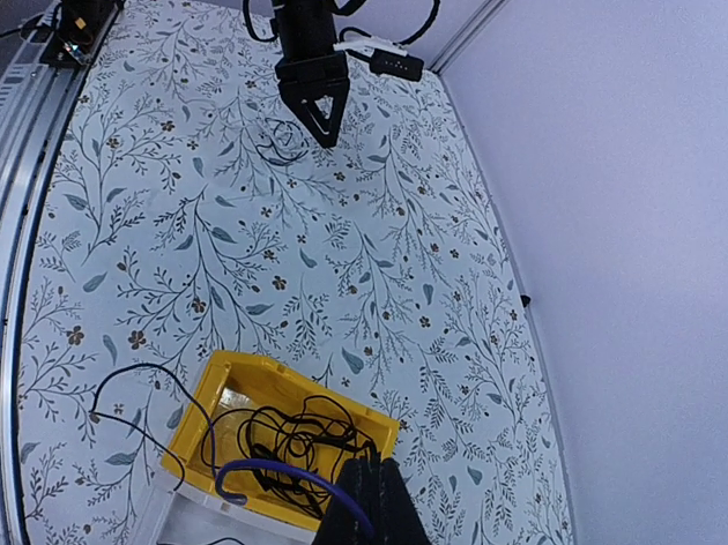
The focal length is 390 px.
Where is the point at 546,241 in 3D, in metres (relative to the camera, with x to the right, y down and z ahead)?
(0.321, -0.054, 0.644)

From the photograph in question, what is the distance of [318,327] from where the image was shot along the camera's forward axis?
0.437 m

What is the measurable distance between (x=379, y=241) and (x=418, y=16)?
1.956 feet

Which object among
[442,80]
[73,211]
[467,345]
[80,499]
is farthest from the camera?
[442,80]

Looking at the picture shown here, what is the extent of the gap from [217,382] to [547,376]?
1.742 feet

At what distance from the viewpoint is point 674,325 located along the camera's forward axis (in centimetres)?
43.5

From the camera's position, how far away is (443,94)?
826mm

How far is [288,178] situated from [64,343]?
13.30 inches

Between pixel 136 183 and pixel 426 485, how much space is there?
1.596ft

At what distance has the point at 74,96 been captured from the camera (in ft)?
1.265

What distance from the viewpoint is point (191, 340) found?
360 millimetres

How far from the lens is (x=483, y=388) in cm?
51.9

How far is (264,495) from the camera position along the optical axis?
31.8cm

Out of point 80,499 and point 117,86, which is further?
point 117,86

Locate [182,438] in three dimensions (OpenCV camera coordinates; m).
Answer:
(-0.152, 0.138, 0.285)

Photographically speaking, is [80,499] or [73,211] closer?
[80,499]

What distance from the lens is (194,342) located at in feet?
1.182

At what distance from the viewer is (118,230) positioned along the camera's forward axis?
0.362 metres

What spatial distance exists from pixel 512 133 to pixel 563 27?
0.248 m

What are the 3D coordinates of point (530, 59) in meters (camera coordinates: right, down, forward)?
(0.335, -0.427, 0.662)

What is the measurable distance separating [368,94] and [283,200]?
0.326m

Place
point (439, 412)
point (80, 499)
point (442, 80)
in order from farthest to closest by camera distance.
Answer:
1. point (442, 80)
2. point (439, 412)
3. point (80, 499)

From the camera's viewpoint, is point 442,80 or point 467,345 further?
point 442,80
